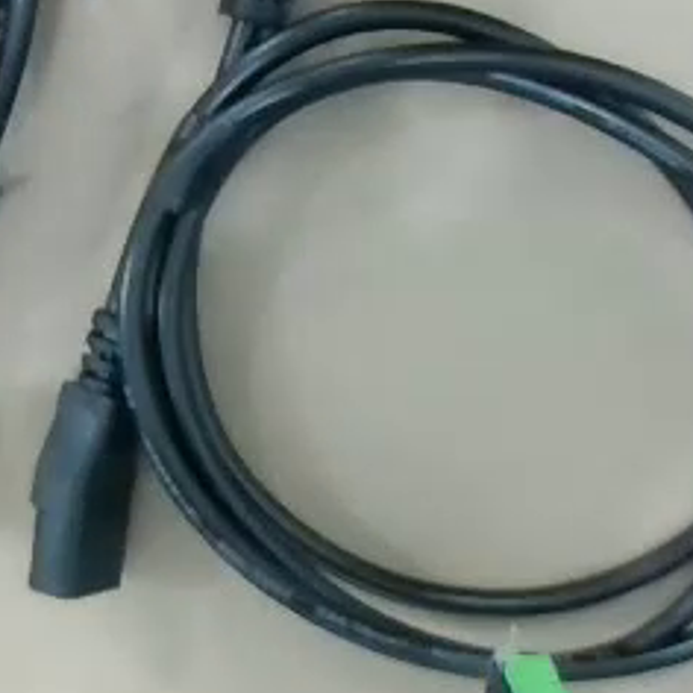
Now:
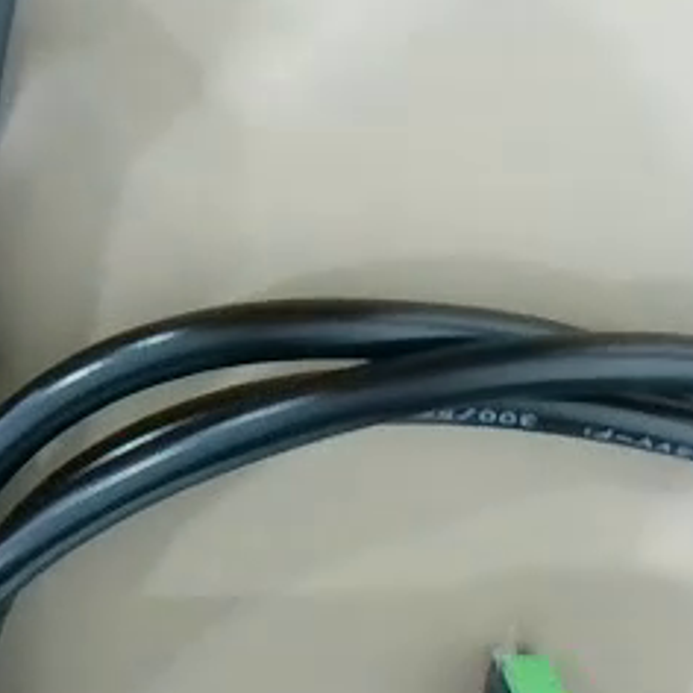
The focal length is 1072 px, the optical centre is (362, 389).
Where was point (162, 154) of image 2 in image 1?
out of view
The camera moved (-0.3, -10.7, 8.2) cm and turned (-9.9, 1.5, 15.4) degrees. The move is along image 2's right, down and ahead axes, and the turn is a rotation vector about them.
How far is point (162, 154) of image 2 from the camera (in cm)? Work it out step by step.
In image 1: out of view, so can't triangulate
Depth ≈ 12.3 cm
